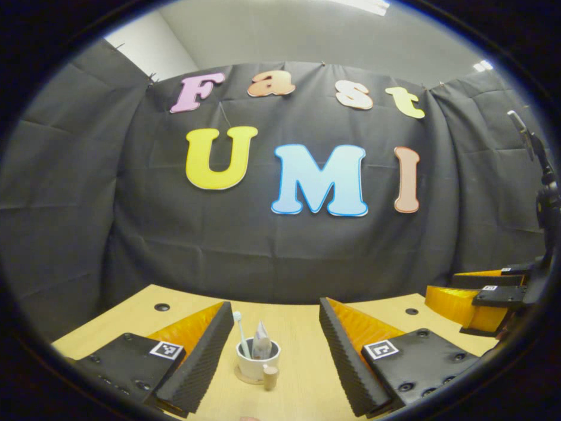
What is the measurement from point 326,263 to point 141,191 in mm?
989

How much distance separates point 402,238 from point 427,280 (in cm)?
35.7

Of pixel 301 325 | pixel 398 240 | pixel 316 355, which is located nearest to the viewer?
pixel 316 355

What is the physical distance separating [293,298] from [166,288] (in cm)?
55.7

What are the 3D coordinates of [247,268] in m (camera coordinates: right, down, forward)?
(-0.141, 0.281, 0.780)

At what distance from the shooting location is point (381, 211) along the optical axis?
746 mm

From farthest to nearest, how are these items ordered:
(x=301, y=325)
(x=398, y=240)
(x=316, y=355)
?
(x=398, y=240) → (x=301, y=325) → (x=316, y=355)

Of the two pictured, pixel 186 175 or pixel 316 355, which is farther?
pixel 186 175

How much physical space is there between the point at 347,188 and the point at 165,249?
89.5 centimetres

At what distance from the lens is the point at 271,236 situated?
2.585ft

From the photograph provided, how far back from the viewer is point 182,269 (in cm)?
77.0

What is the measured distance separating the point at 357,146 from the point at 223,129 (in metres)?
0.636

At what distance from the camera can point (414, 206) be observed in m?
0.736

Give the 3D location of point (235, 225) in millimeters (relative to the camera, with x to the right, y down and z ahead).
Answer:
(-191, 73, 796)

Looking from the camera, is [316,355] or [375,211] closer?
[316,355]

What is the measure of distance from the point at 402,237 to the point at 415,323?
0.456 meters

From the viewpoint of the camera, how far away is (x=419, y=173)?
0.744 meters

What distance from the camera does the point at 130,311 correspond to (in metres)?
0.393

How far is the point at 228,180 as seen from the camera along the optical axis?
2.690 ft

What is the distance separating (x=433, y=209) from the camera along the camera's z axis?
2.408 feet

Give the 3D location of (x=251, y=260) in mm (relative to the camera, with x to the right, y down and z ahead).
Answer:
(-122, 241, 782)

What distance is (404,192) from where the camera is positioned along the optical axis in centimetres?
73.7
